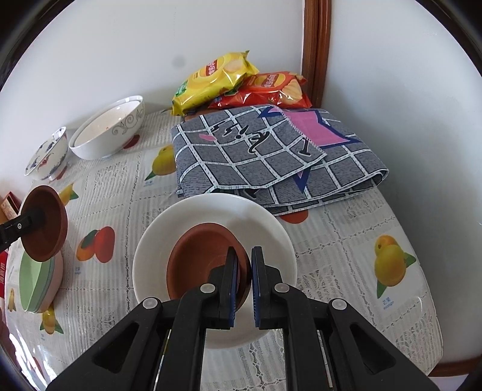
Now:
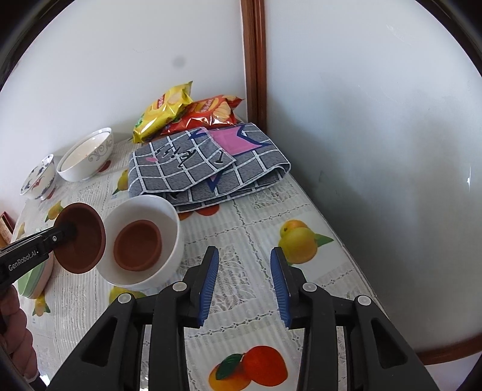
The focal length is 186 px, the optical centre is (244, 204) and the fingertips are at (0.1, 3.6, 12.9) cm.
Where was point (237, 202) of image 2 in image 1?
[328, 208]
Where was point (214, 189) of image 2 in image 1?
[305, 190]
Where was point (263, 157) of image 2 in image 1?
[359, 156]
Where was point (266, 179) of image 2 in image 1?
[361, 184]
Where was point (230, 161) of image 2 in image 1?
[320, 155]
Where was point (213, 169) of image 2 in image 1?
[300, 162]
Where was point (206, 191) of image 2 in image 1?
[295, 191]
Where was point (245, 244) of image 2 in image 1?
[343, 264]
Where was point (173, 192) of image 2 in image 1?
[253, 189]
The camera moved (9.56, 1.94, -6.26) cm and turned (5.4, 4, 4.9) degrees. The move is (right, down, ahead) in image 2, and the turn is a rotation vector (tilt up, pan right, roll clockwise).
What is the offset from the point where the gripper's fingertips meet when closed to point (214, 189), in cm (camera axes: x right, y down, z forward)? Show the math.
Match in image 1: (305, 190)
Lens distortion: small
Without the rotation = (305, 190) rotated by (-5.4, -4, -4.9) degrees = (290, 203)
Parallax in x = 290 − 214 = 76 px
Pixels from centre = 290 − 244 = 46 px
Depth = (focal length × move right − pixels from centre × move ahead) ÷ parallax = (186 × 9.56 − 46 × (-6.26)) ÷ 76 = (1778.16 − (-287.96)) ÷ 76 = 2066.12 ÷ 76 = 27.2 cm
Right of the camera = (x − centre x) × depth ÷ focal length = (214 − 244) × 27.2 ÷ 186 = -4.4 cm
Down from the camera = (y − centre y) × depth ÷ focal length = (189 − 204) × 27.2 ÷ 186 = -2.2 cm
Offset = (right, down, depth) − fingertips = (-4.4, -2.2, 27.2) − (0.1, 3.6, 12.9) = (-4.5, -5.8, 14.3) cm
Between the fingers? no
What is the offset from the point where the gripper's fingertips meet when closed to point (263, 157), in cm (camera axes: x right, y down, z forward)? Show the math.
Match in image 1: (359, 156)
Lens distortion: too large to triangulate
Depth ≈ 27.2 cm
Right of the camera ≈ 2.9 cm
Down from the camera ≈ -7.1 cm
Offset = (right, down, depth) − fingertips = (2.9, -7.1, 27.2) − (0.1, 3.6, 12.9) = (2.8, -10.7, 14.3) cm
Between the fingers? no
